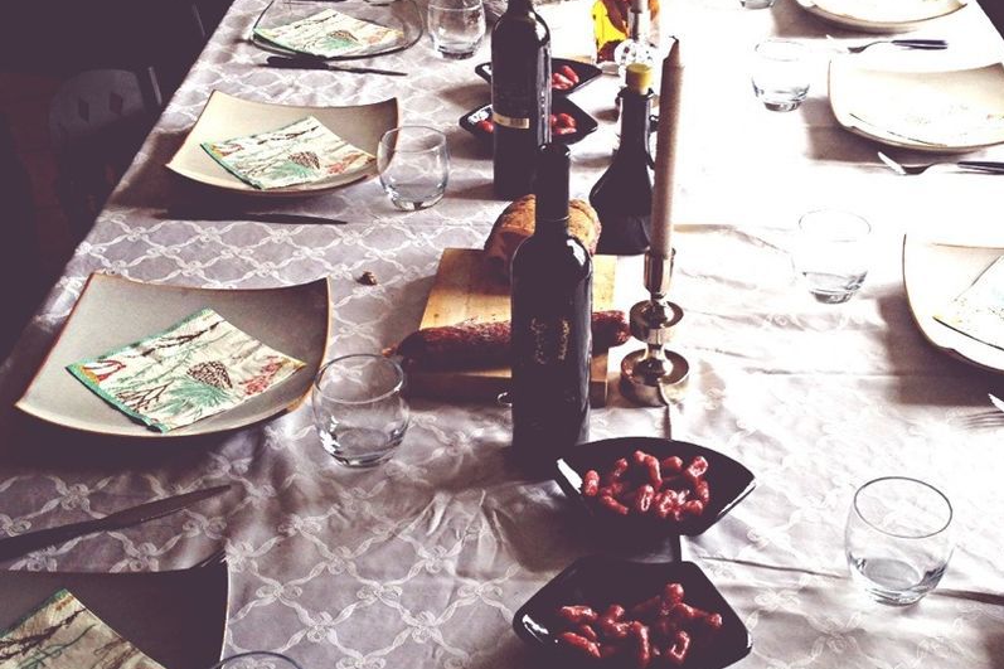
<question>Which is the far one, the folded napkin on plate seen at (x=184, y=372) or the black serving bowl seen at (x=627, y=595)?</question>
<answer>The folded napkin on plate</answer>
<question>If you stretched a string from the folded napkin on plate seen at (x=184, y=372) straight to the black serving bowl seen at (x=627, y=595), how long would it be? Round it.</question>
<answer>Approximately 0.5 meters</answer>
